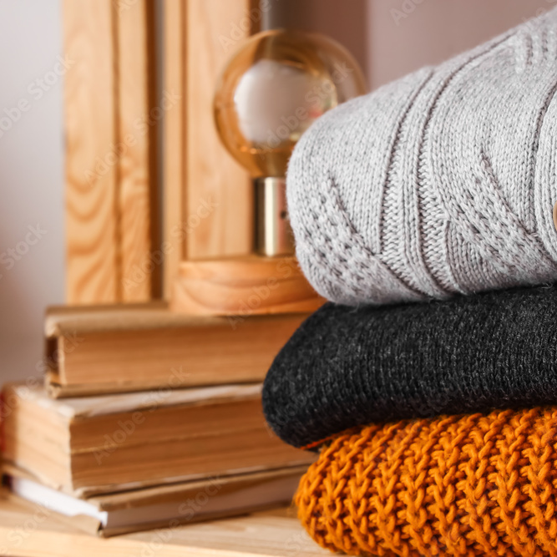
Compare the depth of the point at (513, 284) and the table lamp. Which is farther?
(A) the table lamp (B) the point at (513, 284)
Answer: A
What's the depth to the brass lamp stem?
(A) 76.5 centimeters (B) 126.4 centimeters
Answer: A
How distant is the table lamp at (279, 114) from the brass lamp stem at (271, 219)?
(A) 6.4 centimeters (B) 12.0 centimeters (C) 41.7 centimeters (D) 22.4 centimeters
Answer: A
